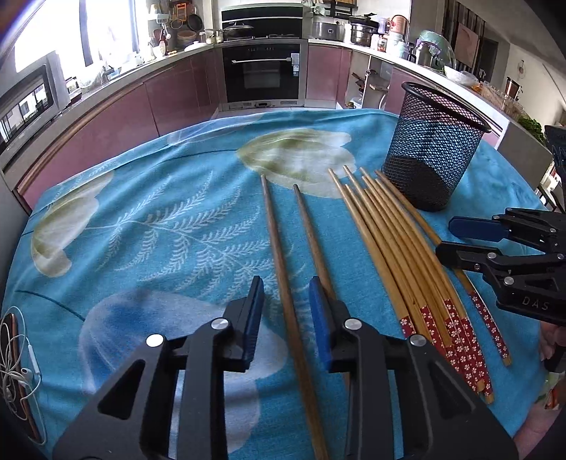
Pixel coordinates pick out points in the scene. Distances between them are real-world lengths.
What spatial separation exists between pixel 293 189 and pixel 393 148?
10.5 cm

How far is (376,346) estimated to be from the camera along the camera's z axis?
6.3 centimetres

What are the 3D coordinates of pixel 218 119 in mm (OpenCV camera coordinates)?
(-89, -145, 254)

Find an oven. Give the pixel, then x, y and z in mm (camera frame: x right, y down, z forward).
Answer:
(264,74), at (-221, -1598, 1844)

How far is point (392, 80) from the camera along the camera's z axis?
0.97 m

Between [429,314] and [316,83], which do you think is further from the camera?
[316,83]

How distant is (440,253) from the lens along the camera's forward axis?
13.6 cm

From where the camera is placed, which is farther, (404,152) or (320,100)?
(320,100)

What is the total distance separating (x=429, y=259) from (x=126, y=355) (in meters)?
0.22

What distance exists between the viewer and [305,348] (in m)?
0.11

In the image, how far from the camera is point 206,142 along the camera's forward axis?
22.7 centimetres

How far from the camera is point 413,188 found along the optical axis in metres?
0.17

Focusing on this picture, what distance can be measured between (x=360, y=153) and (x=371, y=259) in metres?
0.14

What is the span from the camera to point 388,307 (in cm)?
12.1

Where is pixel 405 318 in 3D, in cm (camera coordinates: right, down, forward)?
(7.3, 5.5, 11.0)

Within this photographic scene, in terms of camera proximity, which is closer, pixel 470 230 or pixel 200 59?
pixel 470 230

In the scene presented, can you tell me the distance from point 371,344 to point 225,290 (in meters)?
0.09

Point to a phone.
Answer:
[18, 368]

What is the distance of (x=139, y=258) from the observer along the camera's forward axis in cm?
13.8

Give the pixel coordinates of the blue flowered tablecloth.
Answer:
[149, 219]
